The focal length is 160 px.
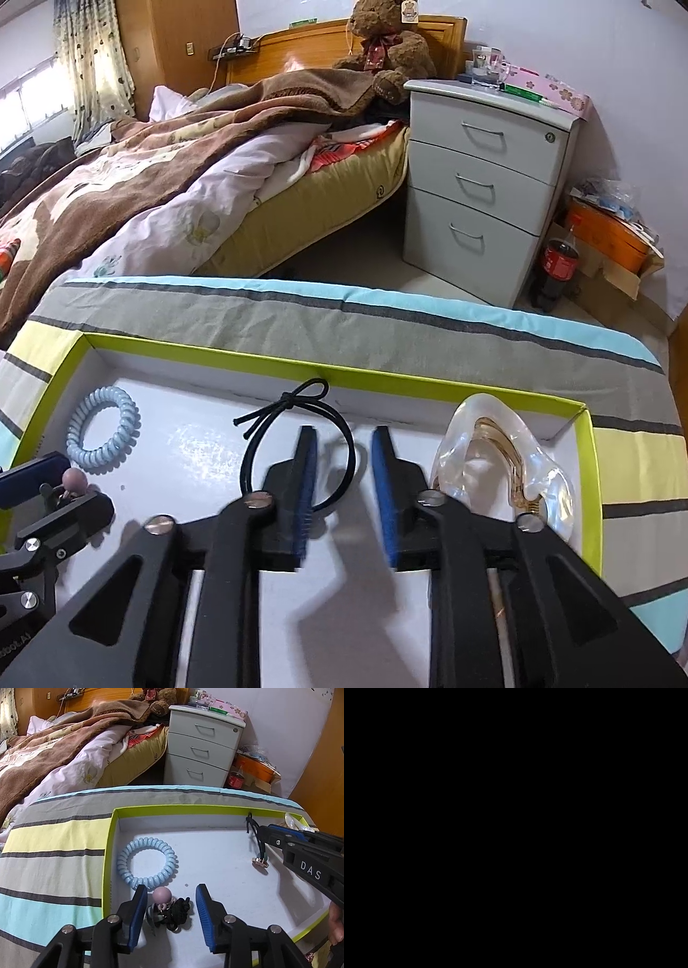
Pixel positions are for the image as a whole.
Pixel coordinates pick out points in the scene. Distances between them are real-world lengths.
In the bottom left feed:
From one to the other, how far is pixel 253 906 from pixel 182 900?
78mm

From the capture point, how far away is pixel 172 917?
99 mm

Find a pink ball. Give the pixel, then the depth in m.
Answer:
(162, 895), 0.105 m

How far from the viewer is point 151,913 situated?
10.2cm

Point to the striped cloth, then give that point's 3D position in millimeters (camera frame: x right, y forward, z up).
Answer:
[52,851], at (-135, 140, -21)

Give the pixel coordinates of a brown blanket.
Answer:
[31, 756]

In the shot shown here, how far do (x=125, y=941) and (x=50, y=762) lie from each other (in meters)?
0.637

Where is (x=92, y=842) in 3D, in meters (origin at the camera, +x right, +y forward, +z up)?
(-0.085, 0.154, -0.014)

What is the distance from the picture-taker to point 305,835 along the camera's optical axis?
127mm

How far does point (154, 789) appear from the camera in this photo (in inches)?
8.83

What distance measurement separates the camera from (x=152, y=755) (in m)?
0.775

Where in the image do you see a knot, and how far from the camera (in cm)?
[251,825], 17.2 cm

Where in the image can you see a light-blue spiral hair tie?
(147, 861)

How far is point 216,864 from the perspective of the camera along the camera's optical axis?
0.500 feet

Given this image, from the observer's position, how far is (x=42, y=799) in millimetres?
199

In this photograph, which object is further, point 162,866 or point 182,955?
point 162,866

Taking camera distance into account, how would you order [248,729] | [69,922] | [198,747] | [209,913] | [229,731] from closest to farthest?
1. [209,913]
2. [69,922]
3. [229,731]
4. [198,747]
5. [248,729]

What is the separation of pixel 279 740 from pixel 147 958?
1415 millimetres

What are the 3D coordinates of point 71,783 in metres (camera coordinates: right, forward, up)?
(-0.267, 0.354, 0.127)

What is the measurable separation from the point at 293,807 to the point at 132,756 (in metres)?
0.643

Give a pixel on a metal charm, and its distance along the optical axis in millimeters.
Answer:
(259, 862), 148 millimeters

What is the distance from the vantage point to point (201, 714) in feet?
2.126

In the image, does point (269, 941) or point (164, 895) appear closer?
point (269, 941)
